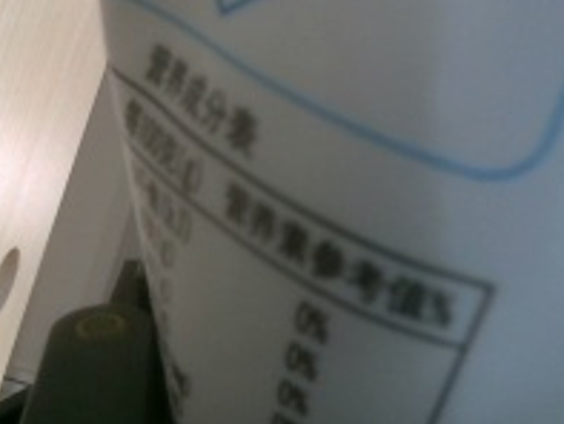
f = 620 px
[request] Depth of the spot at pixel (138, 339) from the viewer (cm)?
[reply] 7.8cm
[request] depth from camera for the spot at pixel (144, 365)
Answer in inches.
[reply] 2.9in
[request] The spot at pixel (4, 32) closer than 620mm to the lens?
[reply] Yes
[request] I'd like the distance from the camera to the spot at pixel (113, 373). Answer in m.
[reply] 0.072m
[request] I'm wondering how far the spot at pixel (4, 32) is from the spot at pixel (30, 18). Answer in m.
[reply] 0.035m
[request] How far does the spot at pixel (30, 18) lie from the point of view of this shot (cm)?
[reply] 34.8cm
